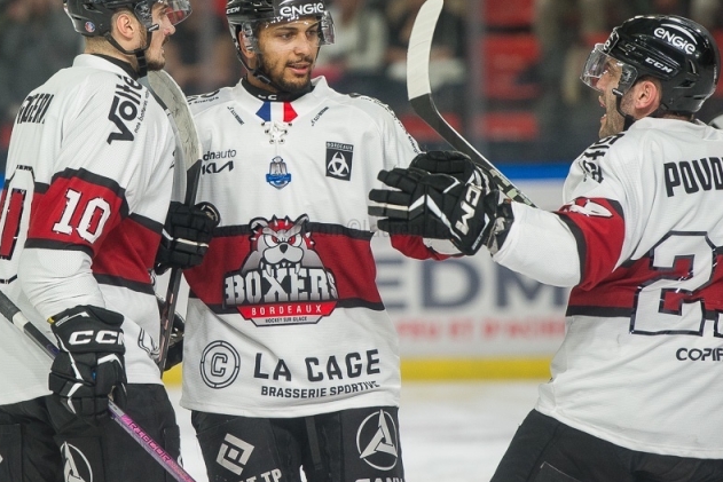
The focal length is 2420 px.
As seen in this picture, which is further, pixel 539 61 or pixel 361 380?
pixel 539 61

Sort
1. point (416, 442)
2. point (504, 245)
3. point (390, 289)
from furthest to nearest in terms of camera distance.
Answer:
point (390, 289)
point (416, 442)
point (504, 245)

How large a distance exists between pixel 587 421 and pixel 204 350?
1.13 meters

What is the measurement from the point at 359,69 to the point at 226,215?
315 inches

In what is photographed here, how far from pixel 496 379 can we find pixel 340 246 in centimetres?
708

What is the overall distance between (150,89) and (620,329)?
1.37m

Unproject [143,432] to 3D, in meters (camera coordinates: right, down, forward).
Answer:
(-0.43, 0.38, 4.77)

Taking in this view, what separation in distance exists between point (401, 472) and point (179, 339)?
0.81 metres

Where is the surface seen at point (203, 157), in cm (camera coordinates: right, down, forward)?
(-36, -19, 553)

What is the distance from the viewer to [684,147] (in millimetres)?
4649

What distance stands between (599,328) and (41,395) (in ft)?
3.65

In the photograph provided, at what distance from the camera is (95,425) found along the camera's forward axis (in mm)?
4619

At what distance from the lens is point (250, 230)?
212 inches

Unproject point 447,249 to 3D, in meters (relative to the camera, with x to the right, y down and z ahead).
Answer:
(0.19, 0.02, 5.36)

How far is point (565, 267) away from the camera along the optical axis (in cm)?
433

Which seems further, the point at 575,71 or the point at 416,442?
the point at 575,71

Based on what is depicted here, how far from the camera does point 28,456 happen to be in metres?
4.92

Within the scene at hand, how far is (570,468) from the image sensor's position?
4.60m

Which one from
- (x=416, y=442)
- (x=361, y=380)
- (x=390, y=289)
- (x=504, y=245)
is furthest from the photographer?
(x=390, y=289)

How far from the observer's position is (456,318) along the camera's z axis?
12.3 m

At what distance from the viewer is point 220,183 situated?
5438 mm

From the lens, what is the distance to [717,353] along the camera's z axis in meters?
4.63

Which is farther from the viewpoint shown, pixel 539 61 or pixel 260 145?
pixel 539 61
